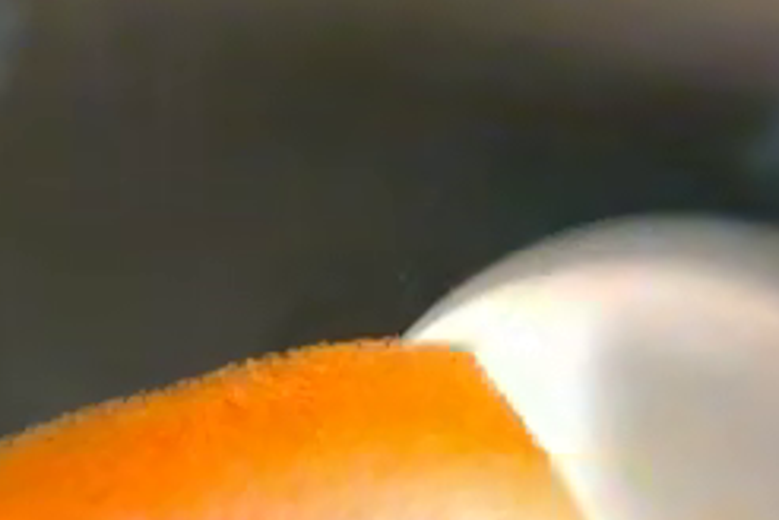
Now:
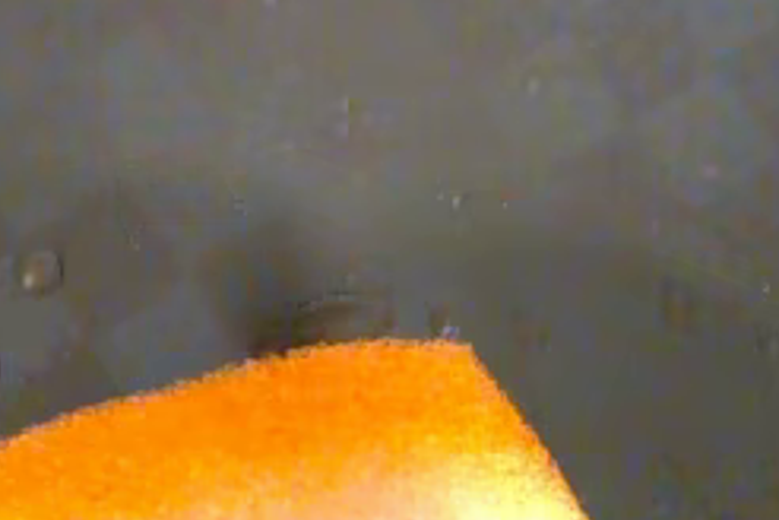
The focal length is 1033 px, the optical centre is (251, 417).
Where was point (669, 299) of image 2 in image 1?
hidden
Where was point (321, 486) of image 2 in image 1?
moved
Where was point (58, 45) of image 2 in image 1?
[12, 382]
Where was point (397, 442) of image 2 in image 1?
moved
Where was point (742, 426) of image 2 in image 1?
out of view
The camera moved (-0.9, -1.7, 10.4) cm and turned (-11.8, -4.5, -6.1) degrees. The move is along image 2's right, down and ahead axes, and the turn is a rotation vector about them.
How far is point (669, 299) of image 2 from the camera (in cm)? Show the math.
Match in image 1: hidden, so can't triangulate
Depth ≈ 11.5 cm
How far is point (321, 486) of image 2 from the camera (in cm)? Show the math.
Match in image 1: it moved, so can't triangulate
Depth ≈ 7.3 cm
